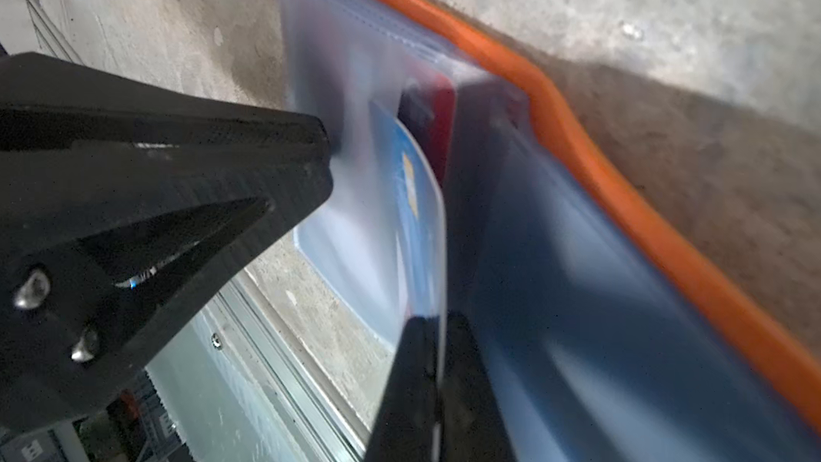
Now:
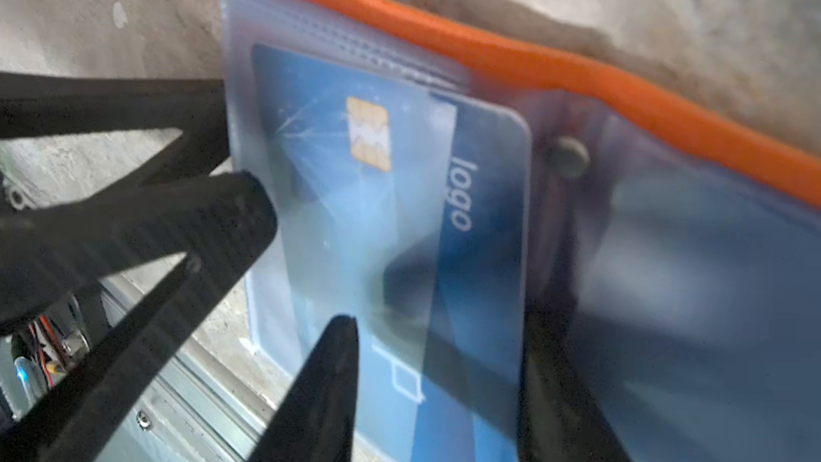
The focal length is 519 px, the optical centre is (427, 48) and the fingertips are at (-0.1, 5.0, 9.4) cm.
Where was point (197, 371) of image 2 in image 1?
[257, 311]
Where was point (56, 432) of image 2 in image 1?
[167, 297]
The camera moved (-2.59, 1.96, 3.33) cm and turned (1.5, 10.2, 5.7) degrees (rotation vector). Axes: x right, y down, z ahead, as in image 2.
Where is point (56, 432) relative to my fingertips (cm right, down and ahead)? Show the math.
In image 1: (167, 297)
Lens distortion: small, but non-square pixels can throw off triangulation
Depth by eye ≈ 8.5 cm
Right of the camera ≈ -6.1 cm
Down from the camera ≈ 5.9 cm
From the fingertips = (right, down, depth) − fingertips = (-6.1, 5.9, 8.5) − (-0.1, 5.0, 9.4) = (-6.0, 0.9, -0.9) cm
If I closed now, would that point be between the fingertips? no
